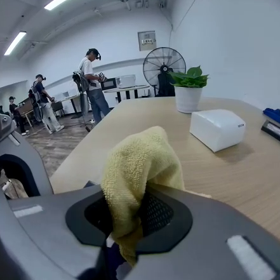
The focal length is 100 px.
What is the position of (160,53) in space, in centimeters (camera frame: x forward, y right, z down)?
(143.9, 43.5, -165.8)

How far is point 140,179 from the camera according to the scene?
7.4 cm

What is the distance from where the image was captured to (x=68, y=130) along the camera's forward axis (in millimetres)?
2192

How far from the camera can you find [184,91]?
0.292 metres

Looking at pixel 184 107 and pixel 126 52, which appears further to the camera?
pixel 126 52

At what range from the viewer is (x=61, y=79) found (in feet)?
7.731

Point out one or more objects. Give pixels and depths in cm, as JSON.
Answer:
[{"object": "cloth", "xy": [139, 162], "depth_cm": 7.5}, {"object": "fan", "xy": [164, 65], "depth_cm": 153.5}]

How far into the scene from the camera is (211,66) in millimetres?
1453

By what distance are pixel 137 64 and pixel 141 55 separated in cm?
25.9

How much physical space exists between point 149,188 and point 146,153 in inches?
1.34

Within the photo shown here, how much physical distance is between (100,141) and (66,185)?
0.433 ft

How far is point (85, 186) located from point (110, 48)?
10.610ft

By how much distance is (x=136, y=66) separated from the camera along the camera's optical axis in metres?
2.237

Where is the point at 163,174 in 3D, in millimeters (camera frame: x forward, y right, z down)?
(92, 23, 35)

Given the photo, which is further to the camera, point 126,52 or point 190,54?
point 126,52

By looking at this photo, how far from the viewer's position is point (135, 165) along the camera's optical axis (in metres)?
0.074

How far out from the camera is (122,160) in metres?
0.078

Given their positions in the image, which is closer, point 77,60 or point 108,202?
point 108,202
